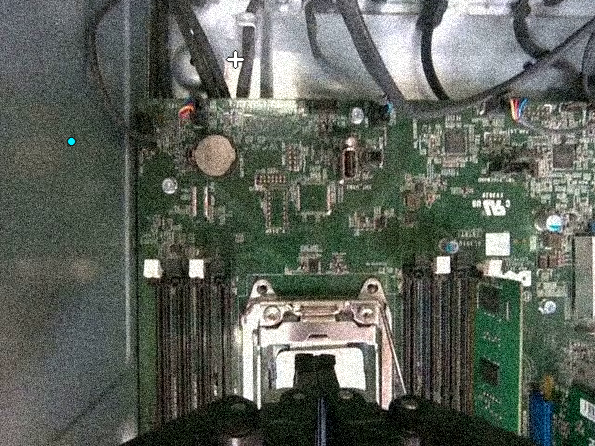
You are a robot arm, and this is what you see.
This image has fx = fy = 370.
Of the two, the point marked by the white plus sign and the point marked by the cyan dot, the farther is the point marked by the white plus sign.
